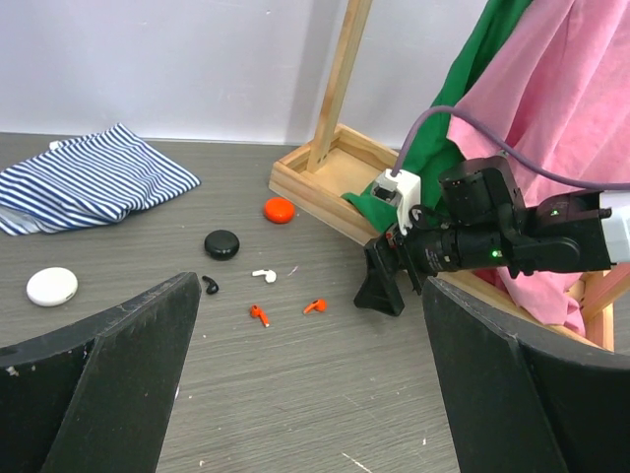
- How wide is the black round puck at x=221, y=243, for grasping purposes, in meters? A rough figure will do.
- Close to 0.05 m.
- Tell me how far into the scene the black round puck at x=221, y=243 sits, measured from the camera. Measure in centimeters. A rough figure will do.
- 54 cm from the camera.
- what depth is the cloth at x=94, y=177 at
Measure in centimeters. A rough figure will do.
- The depth is 56 cm.
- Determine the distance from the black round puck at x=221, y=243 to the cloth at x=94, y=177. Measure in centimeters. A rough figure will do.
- I get 22 cm.
